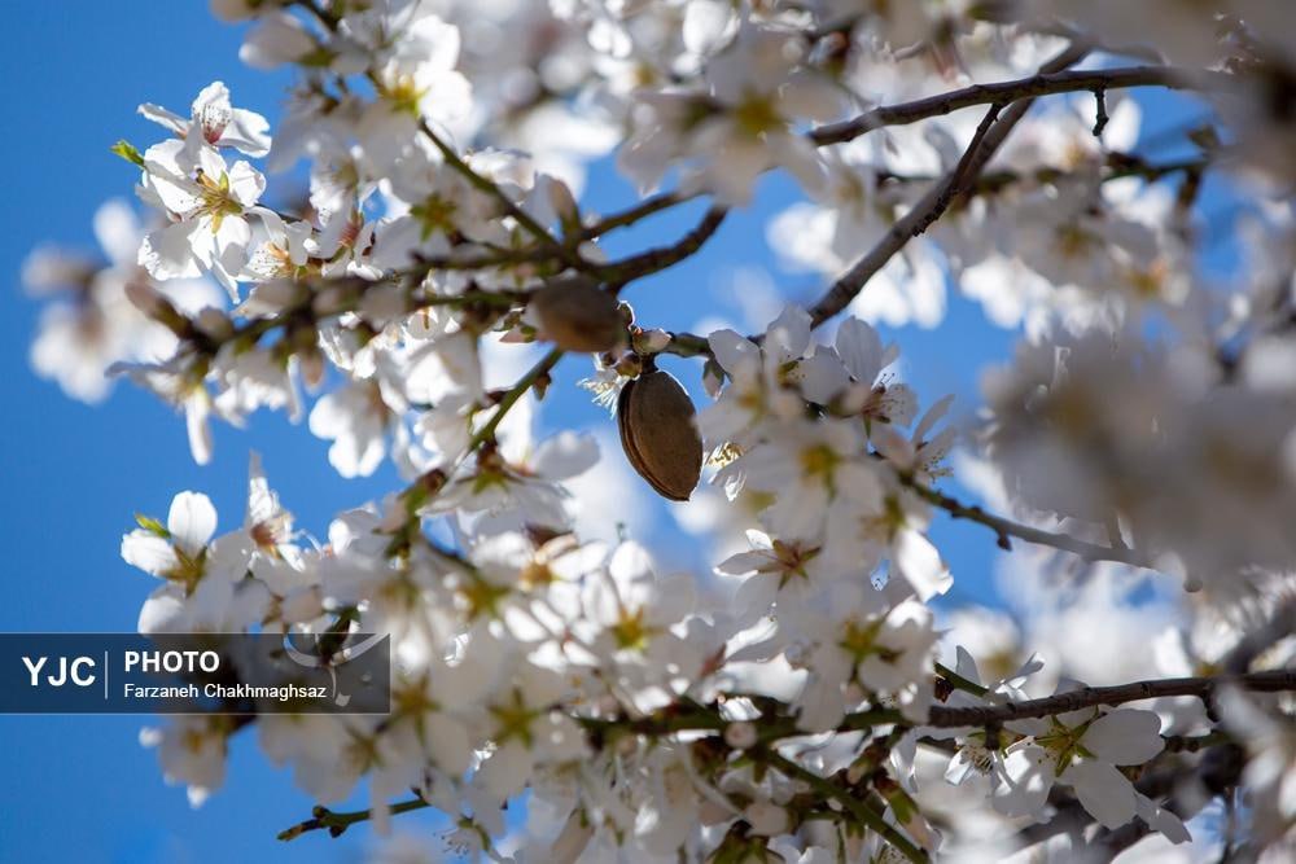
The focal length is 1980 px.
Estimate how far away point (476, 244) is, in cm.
45.0
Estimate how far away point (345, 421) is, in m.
0.47
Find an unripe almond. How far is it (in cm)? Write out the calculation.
Position in the image: (661, 433)
Opposite edges: (644, 371), (681, 500)
Size in the image = √((681 - 644)² + (500 - 371)²) = 134 px
Real size ≈ 3.5 cm
Distance from the camera = focal length · real size / size in the image = 1980 · 3.5 / 134 = 51.7 cm
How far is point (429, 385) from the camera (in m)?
0.45
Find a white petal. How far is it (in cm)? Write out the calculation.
Position in the image: (1125, 737)
Opposite edges: (1081, 741), (1160, 733)
Size in the image = √((1160 - 1081)² + (741 - 733)²) = 79 px
Real size ≈ 1.9 cm
Distance from the camera = focal length · real size / size in the image = 1980 · 1.9 / 79 = 47.6 cm
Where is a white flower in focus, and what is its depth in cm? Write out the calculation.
Position in the image: (1080, 762)
Opposite edges: (995, 789), (1161, 741)
Size in the image = √((1161 - 995)² + (789 - 741)²) = 173 px
Real size ≈ 4.2 cm
Distance from the camera = focal length · real size / size in the image = 1980 · 4.2 / 173 = 48.1 cm
